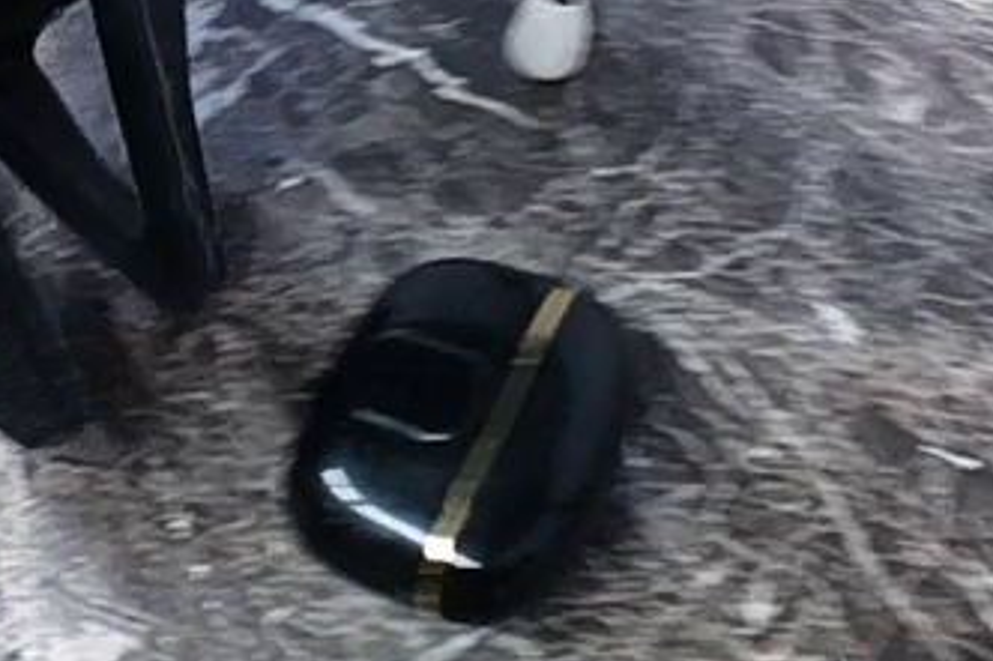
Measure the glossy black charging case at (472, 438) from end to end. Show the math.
True size ≈ 4.3 cm
Edge pixels: (324, 381), (606, 489)
Size in the image = √((606 − 324)² + (489 − 381)²) = 302 px
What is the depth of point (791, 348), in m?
0.161
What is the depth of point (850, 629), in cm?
13.2
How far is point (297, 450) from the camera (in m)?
0.140
